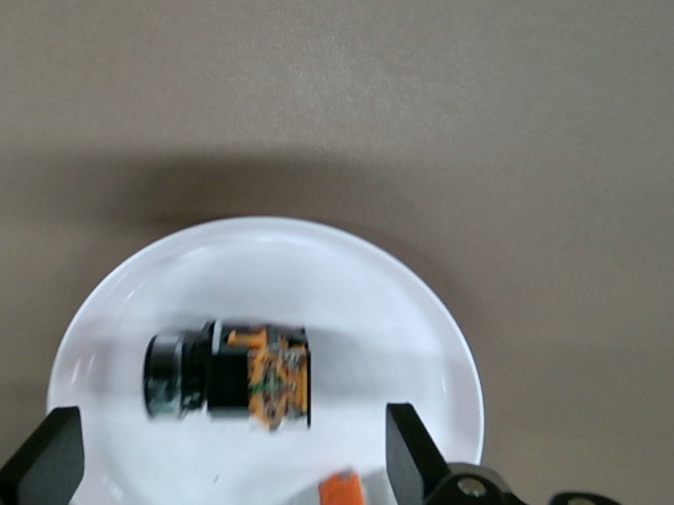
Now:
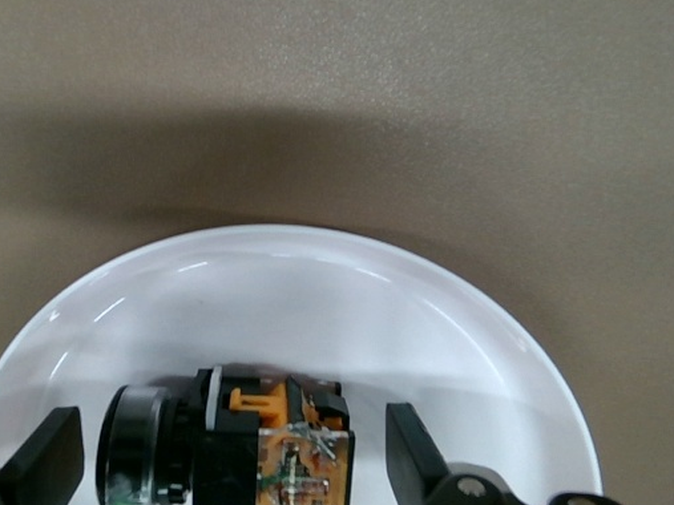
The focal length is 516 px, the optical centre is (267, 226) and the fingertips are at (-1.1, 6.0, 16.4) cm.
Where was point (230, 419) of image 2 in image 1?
[229, 350]
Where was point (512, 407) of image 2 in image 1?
[425, 348]
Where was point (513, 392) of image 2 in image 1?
[426, 338]
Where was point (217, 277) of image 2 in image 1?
[215, 257]
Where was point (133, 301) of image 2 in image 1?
[158, 277]
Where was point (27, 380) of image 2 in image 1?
[89, 338]
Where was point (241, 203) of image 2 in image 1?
[229, 207]
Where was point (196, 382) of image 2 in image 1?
[205, 327]
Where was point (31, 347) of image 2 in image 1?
[92, 312]
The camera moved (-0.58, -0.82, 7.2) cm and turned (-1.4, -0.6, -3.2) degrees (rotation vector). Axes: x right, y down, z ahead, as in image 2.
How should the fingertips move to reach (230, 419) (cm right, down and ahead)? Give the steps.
In image 1: (229, 350)
Lens distortion: small
With the camera's turn undone = (229, 350) rotated by (1.4, 0.6, 3.2) degrees = (228, 335)
Parallax in y = 335 − 419 = -84 px
Pixels from centre = 335 − 226 = 109 px
Depth = (focal length × move down − pixels from centre × move ahead) ÷ parallax = (516 × (-0.82) − 109 × 7.2) ÷ (-84) = (-423.12 − 784.8) ÷ (-84) = -1207.92 ÷ (-84) = 14.4 cm
Right of the camera = (x − centre x) × depth ÷ focal length = (230 − 267) × 14.4 ÷ 516 = -1.0 cm
Down from the camera = (y − centre y) × depth ÷ focal length = (419 − 226) × 14.4 ÷ 516 = 5.4 cm
From the fingertips = (right, down, depth) − fingertips = (-1.0, 5.4, 14.4) − (-1.1, 6.0, 16.4) = (0.1, -0.6, -2.0) cm
Is that point where the fingertips would close? yes
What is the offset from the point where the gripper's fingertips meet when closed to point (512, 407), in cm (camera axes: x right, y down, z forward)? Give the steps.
In image 1: (425, 348)
Lens distortion: small
With the camera's turn undone = (425, 348) rotated by (1.4, 0.6, 3.2) degrees = (423, 344)
Parallax in x = 423 − 512 = -89 px
Pixels from centre = 423 − 267 = 156 px
Depth = (focal length × move right − pixels from centre × move ahead) ÷ parallax = (516 × (-0.58) − 156 × 7.2) ÷ (-89) = (-299.28 − 1123.2) ÷ (-89) = -1422.48 ÷ (-89) = 16.0 cm
Right of the camera = (x − centre x) × depth ÷ focal length = (512 − 267) × 16.0 ÷ 516 = 7.6 cm
Down from the camera = (y − centre y) × depth ÷ focal length = (407 − 226) × 16.0 ÷ 516 = 5.6 cm
From the fingertips = (right, down, depth) − fingertips = (7.6, 5.6, 16.0) − (-1.1, 6.0, 16.4) = (8.7, -0.4, -0.4) cm
Is that point where the fingertips would close? no
